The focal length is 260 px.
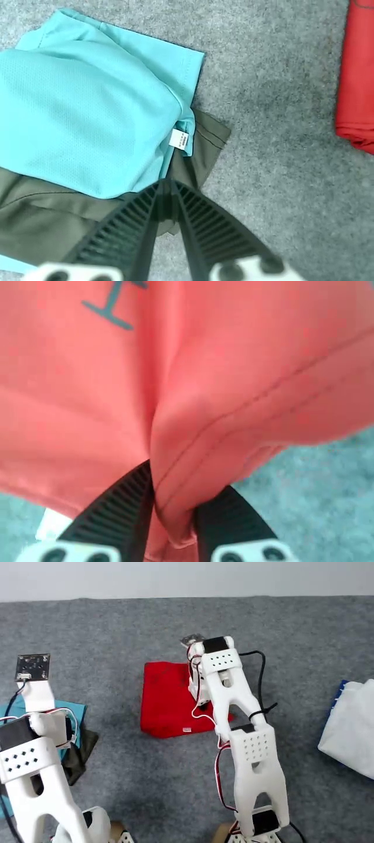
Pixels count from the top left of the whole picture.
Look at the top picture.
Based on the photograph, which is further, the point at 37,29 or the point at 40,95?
the point at 37,29

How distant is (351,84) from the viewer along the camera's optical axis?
20.2 cm

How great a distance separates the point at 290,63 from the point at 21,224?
0.228 m

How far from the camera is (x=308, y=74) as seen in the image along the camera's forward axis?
211 mm

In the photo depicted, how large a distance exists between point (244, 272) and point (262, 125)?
15.8cm

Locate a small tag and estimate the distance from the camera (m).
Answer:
(179,139), 0.198 m

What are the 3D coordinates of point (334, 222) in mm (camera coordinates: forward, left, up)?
(213, -119, -66)

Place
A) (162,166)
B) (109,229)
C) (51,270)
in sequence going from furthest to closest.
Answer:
(162,166)
(109,229)
(51,270)

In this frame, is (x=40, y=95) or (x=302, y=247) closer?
(x=40, y=95)

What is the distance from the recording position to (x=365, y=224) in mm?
211

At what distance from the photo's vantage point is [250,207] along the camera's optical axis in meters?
0.218

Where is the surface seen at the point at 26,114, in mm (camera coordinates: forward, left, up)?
(164, 99, 17)

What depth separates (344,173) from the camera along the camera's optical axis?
0.213 metres

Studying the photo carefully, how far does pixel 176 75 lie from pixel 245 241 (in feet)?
0.510

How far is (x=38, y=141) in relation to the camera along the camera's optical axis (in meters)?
0.165

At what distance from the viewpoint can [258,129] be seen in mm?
216

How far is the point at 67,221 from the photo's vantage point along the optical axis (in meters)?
0.184

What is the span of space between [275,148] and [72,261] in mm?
176
